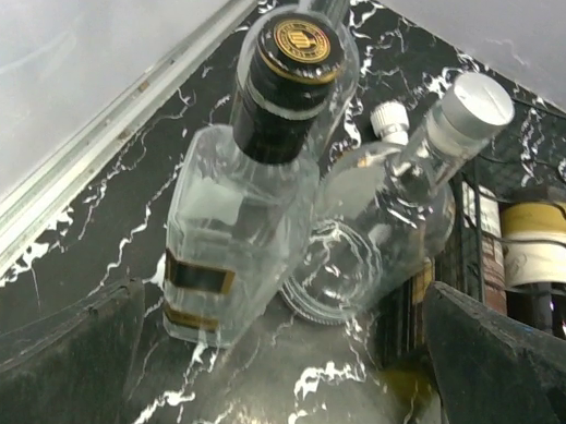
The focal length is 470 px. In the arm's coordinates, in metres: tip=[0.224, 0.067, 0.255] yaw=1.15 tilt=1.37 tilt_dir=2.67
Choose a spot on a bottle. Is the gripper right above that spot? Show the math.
Bottle: at (383, 204)
Spot straight below the gripper: (198, 401)
Error right in the image ≈ 0.087 m
Error up in the image ≈ 0.098 m
Image right, in the arm's axes = (cos(yaw), sin(yaw)) = (cos(1.15), sin(1.15)) = (0.408, 0.913)
Image up, in the arm's axes = (-sin(yaw), cos(yaw)) = (-0.913, 0.408)
Move = error right × image right + error up × image up = 0.087 × (0.408, 0.913) + 0.098 × (-0.913, 0.408) = (-0.054, 0.119) m
New position = tip + move = (0.224, 0.067) + (-0.054, 0.119) = (0.170, 0.186) m
Length of the move = √((-0.054)² + 0.119²) = 0.131 m
Lined up (within 0.02 m)? 0.131 ≥ 0.02, so no
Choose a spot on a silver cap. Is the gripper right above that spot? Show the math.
Silver cap: at (479, 111)
Spot straight below the gripper: (198, 401)
Error right in the image ≈ 0.095 m
Error up in the image ≈ 0.099 m
Image right, in the arm's axes = (cos(yaw), sin(yaw)) = (cos(1.15), sin(1.15)) = (0.408, 0.913)
Image up, in the arm's axes = (-sin(yaw), cos(yaw)) = (-0.913, 0.408)
Move = error right × image right + error up × image up = 0.095 × (0.408, 0.913) + 0.099 × (-0.913, 0.408) = (-0.052, 0.127) m
New position = tip + move = (0.224, 0.067) + (-0.052, 0.127) = (0.172, 0.194) m
Length of the move = √((-0.052)² + 0.127²) = 0.137 m
Lined up (within 0.02 m)? 0.137 ≥ 0.02, so no
